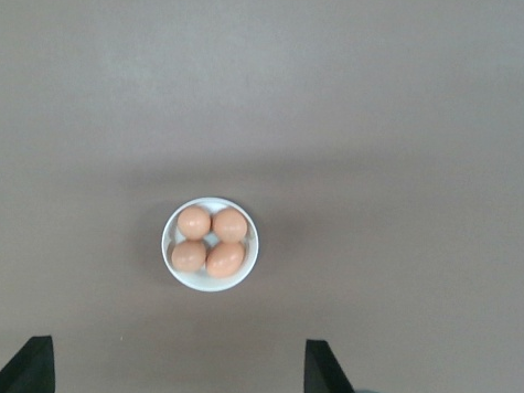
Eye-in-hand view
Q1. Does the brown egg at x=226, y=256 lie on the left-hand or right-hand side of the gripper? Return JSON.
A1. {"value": "right"}

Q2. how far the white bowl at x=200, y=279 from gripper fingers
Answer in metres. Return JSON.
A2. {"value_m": 0.379}

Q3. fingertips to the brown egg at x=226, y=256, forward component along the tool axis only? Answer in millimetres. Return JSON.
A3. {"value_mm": 356}

